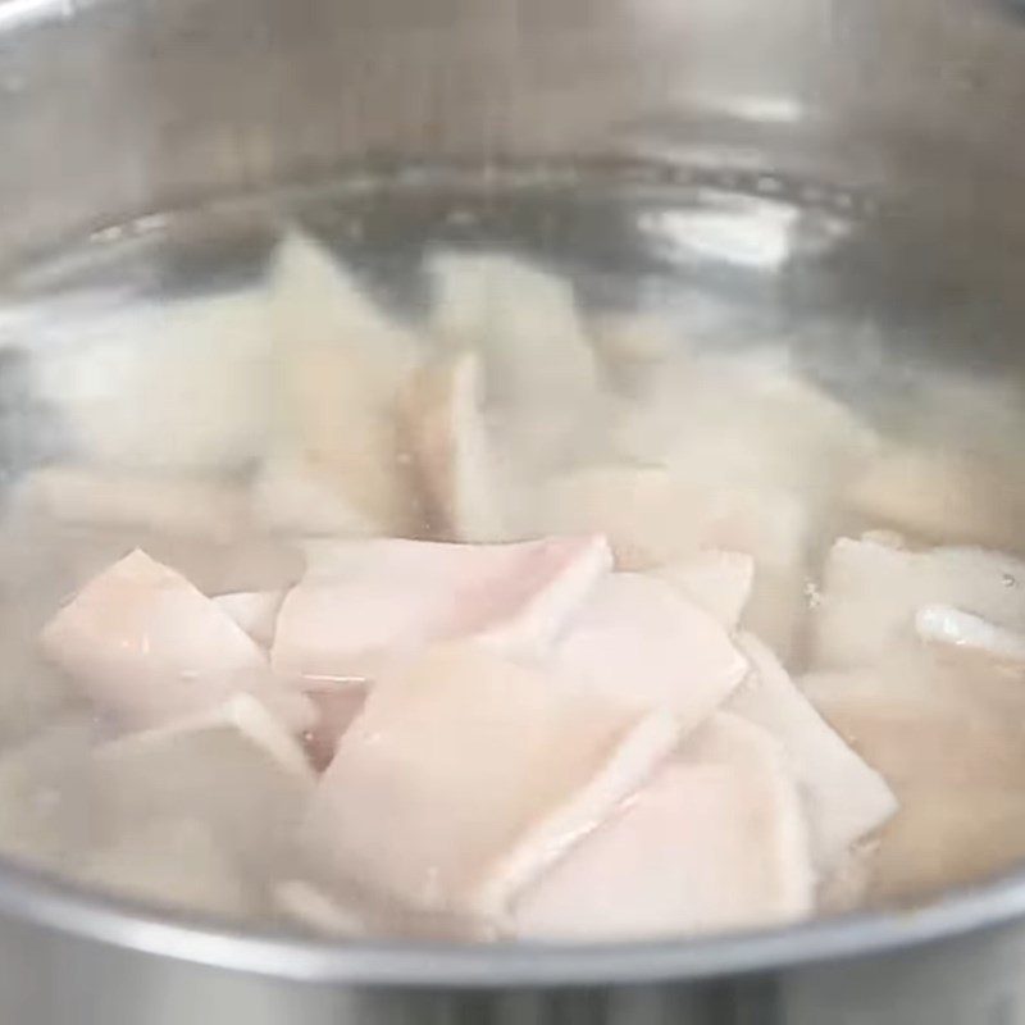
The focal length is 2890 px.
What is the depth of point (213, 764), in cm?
47.2
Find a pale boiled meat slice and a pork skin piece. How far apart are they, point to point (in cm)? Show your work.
Pale boiled meat slice: at (472, 780), depth: about 44.3 cm
Pork skin piece: at (686, 851), depth: about 43.1 cm
Offset across the image: about 3.3 cm
Depth offset = 44.3 - 43.1 = 1.2 cm
Distance = sqrt(offset across the image^2 + depth offset^2) = sqrt(3.3^2 + 1.2^2) = 3.5 cm
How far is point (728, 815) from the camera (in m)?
0.441
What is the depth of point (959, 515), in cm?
56.8
